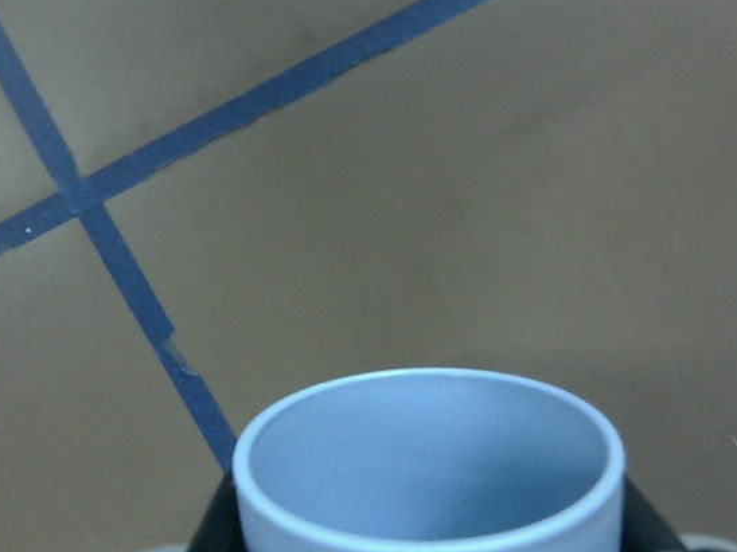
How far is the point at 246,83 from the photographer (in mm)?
203

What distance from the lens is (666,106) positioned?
203mm

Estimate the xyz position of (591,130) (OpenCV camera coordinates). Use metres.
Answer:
(0.073, -0.048, 0.204)

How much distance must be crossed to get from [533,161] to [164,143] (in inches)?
4.78

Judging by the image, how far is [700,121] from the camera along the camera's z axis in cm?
20.3

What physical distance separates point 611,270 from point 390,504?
0.108 meters

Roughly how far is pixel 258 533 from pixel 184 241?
0.381ft

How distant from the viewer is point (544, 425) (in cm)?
16.3

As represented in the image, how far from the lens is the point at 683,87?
202 millimetres

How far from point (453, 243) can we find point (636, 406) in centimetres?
8.5

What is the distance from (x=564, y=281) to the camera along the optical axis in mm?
210

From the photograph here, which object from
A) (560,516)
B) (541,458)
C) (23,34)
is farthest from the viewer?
(23,34)

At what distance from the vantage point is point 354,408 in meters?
0.167

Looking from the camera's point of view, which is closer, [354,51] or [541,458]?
[541,458]

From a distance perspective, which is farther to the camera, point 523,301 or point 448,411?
point 523,301

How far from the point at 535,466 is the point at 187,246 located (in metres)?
0.128

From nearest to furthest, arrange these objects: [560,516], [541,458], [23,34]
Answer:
1. [560,516]
2. [541,458]
3. [23,34]

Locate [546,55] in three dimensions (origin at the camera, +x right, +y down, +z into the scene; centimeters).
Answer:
(5.8, -7.2, 20.1)

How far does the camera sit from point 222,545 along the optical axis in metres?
0.114

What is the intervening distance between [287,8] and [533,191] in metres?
0.100

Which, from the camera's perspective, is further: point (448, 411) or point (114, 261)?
point (114, 261)

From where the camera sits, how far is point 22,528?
220 millimetres

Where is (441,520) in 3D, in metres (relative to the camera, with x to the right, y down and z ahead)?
(0.019, 0.063, 0.161)
